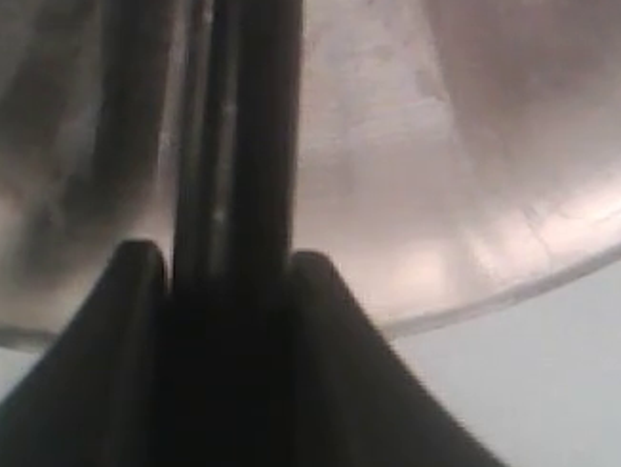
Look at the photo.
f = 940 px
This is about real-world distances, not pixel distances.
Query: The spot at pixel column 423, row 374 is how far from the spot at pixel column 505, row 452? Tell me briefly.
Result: Estimated: 0.03 m.
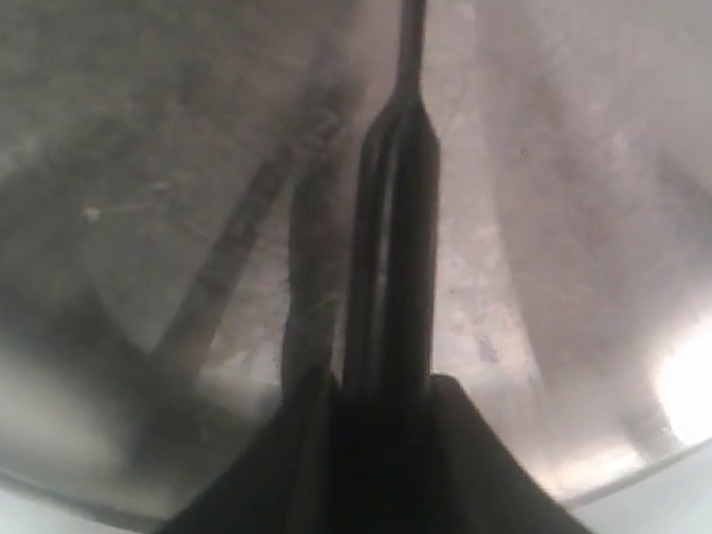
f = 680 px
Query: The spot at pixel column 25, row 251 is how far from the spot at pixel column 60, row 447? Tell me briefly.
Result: Estimated: 0.04 m.
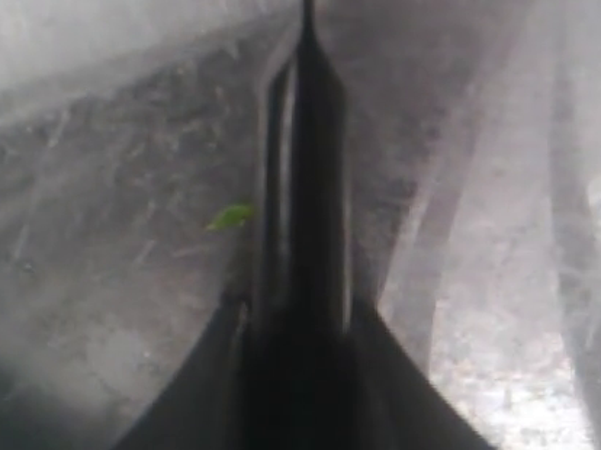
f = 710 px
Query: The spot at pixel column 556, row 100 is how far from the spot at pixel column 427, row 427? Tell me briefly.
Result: Estimated: 0.06 m.
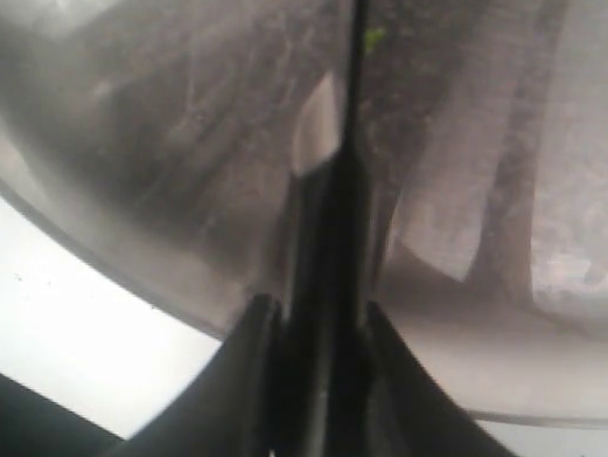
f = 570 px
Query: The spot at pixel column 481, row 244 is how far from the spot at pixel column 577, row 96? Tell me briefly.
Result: Estimated: 0.04 m.
